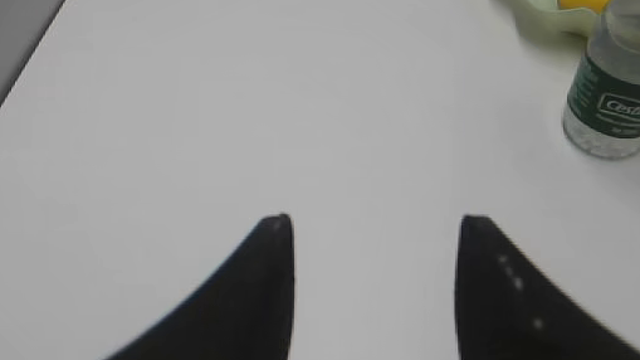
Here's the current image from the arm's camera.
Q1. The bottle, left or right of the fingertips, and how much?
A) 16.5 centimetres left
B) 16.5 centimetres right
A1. B) 16.5 centimetres right

